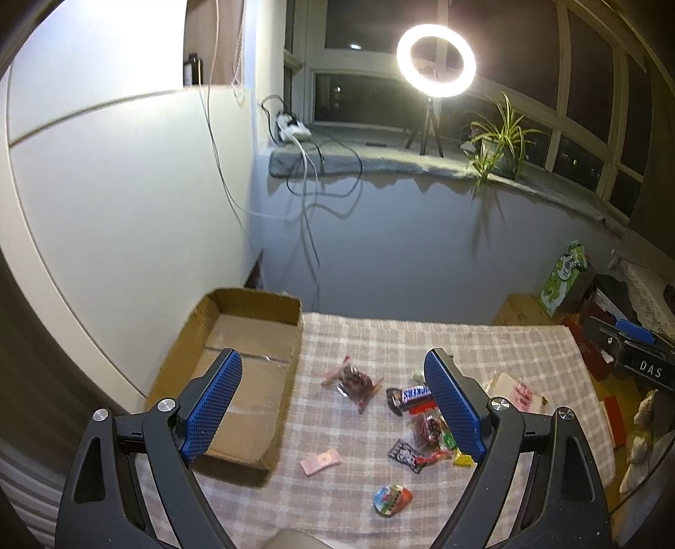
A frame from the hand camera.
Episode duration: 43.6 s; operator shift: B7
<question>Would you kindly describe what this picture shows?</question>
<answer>Two gripper arms with blue pads reach over a checked tablecloth with wrapped snacks and an open box, while a ring light glows on the windowsill behind.</answer>
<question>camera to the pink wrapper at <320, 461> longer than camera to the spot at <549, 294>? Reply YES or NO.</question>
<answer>NO</answer>
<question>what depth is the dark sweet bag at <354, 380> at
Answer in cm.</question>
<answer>32.7 cm</answer>
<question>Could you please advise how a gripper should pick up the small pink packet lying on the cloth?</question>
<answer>Close the jaws gently across its narrow side and lift it slowly so the wrapper doesn't tear.</answer>
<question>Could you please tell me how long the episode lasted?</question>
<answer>43.6 s</answer>
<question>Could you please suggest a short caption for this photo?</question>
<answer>A robot's view of a snack-sorting table at night.</answer>
